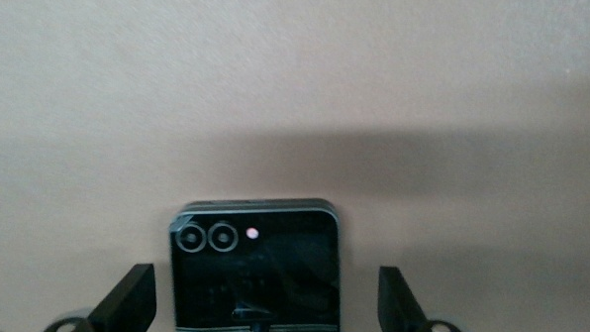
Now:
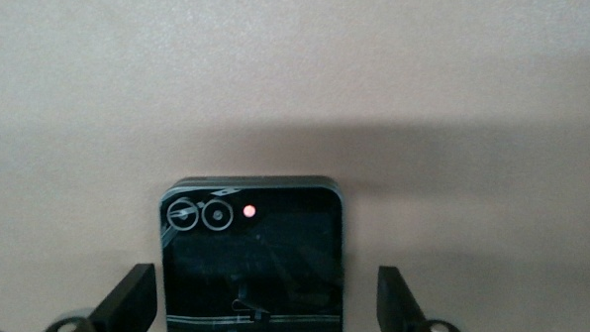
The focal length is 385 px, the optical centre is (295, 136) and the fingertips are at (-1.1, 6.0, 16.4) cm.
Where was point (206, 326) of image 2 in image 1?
out of view
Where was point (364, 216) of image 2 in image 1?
[362, 218]
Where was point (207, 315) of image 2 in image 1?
[212, 326]
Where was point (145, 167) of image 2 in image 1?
[150, 178]
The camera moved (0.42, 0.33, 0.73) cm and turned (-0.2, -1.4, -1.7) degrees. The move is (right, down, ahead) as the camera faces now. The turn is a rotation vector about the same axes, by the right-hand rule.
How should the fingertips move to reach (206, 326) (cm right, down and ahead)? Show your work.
Match in image 1: out of view, so can't triangulate
Estimated depth ≈ 15.2 cm
Right of the camera = (x - centre x) × depth / focal length = (206 - 295) × 15.2 / 385 = -3.5 cm
Down from the camera = (y - centre y) × depth / focal length = (326 - 136) × 15.2 / 385 = 7.5 cm
Offset = (right, down, depth) - fingertips = (-3.5, 7.5, 15.2) - (-1.1, 6.0, 16.4) = (-2.4, 1.5, -1.2) cm
Between the fingers? maybe
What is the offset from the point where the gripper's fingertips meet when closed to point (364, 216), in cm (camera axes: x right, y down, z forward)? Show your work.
Match in image 1: (362, 218)
Lens distortion: small
Without the rotation = (362, 218) rotated by (0.2, 1.4, 1.7) degrees = (369, 219)
Disparity in x = 369 - 364 = 5 px, too small to triangulate
Estimated depth ≈ 16.1 cm
Right of the camera = (x - centre x) × depth / focal length = (364 - 295) × 16.1 / 385 = 2.9 cm
Down from the camera = (y - centre y) × depth / focal length = (216 - 136) × 16.1 / 385 = 3.3 cm
Offset = (right, down, depth) - fingertips = (2.9, 3.3, 16.1) - (-1.1, 6.0, 16.4) = (4.0, -2.7, -0.3) cm
Between the fingers? no
